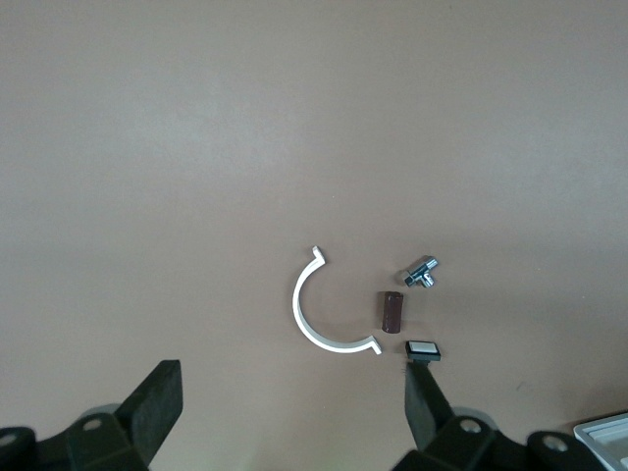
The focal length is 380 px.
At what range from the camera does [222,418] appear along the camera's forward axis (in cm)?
66.8

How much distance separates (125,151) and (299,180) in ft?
0.927

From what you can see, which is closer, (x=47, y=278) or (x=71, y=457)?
(x=71, y=457)

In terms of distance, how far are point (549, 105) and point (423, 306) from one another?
35.7 centimetres

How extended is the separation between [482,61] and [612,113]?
0.207 meters

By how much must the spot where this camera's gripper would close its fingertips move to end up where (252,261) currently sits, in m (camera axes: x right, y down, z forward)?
(-0.094, -0.027, 0.456)

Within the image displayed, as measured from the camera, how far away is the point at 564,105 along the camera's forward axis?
557mm

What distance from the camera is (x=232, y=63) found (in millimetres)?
572

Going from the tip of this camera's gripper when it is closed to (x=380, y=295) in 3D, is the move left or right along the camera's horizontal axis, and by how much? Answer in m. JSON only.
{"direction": "right", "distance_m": 0.113}

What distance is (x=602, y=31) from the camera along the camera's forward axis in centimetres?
53.9

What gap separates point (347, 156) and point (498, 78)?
0.249m

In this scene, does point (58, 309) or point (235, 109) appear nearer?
point (235, 109)

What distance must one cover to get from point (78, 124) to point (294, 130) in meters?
0.344

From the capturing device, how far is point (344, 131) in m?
0.580

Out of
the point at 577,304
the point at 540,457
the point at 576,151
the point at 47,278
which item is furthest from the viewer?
the point at 47,278

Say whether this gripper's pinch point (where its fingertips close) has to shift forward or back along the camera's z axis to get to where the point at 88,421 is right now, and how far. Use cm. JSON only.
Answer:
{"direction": "back", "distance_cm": 3.7}

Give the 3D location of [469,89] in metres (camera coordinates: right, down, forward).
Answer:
(0.226, -0.223, 0.561)

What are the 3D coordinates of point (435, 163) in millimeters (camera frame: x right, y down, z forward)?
(181, -117, 580)

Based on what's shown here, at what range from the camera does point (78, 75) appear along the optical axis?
0.586m

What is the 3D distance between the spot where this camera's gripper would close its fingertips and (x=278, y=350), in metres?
0.497

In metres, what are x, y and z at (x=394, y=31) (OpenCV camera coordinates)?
(0.114, -0.305, 0.553)

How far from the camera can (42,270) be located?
0.641m

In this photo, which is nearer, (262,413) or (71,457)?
(71,457)

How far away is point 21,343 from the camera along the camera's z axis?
0.665m

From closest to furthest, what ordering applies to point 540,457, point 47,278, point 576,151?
point 540,457
point 576,151
point 47,278

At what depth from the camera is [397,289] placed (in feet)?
2.017

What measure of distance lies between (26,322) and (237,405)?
39.8 cm
